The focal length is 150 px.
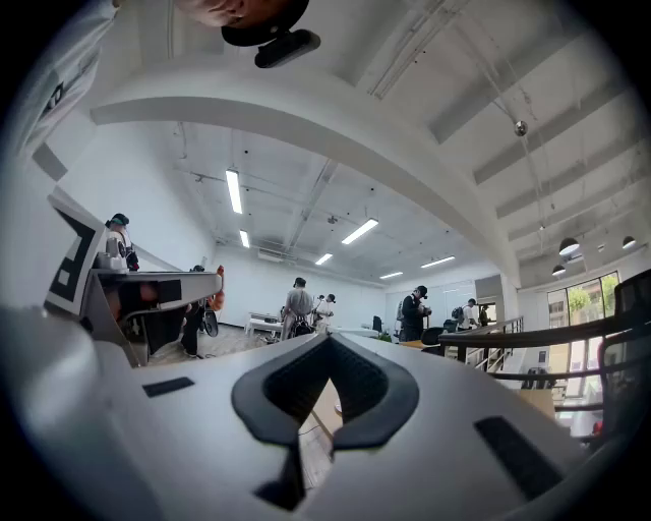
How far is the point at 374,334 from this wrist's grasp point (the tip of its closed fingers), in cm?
431.1

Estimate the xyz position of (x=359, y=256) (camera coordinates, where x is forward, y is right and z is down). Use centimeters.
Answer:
(671.0, 134.3, -7.6)

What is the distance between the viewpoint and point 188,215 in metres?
3.32

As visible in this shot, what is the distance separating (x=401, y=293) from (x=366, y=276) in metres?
1.75

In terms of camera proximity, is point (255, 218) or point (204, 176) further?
point (255, 218)

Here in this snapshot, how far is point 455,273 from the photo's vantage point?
475.8 cm

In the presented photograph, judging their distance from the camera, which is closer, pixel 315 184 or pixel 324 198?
pixel 315 184

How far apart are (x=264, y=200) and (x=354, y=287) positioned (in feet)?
16.57

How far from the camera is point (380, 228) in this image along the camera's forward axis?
4.52m

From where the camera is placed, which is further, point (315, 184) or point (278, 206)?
point (278, 206)

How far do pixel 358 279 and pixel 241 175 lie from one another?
18.922 ft

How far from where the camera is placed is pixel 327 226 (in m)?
4.74

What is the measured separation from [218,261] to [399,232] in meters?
6.80

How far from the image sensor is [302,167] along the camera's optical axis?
262.2 cm

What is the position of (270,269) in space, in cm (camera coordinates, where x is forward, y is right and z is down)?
(597.5, -239.8, 42.6)

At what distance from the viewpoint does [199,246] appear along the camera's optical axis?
168.42 inches

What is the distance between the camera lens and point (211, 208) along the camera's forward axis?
374.1cm

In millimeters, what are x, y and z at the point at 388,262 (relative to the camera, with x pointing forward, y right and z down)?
(6907, 2747, 158)

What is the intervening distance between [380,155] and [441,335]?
54.34 inches

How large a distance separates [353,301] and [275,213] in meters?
4.83

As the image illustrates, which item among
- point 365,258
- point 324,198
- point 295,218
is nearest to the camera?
point 324,198

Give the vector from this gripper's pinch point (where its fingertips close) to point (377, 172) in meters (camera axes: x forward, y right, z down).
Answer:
(0.994, 0.394, -0.740)

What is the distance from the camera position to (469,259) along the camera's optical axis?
437.0 centimetres

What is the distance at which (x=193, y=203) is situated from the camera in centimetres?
337.9

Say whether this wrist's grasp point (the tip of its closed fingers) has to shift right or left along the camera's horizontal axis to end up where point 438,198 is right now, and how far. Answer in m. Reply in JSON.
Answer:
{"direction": "right", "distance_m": 1.052}

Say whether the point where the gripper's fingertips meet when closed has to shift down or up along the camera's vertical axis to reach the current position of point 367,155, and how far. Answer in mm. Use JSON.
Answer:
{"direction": "up", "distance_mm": 801}

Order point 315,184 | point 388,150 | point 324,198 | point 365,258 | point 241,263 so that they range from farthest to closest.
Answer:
point 365,258 > point 241,263 > point 324,198 > point 315,184 > point 388,150
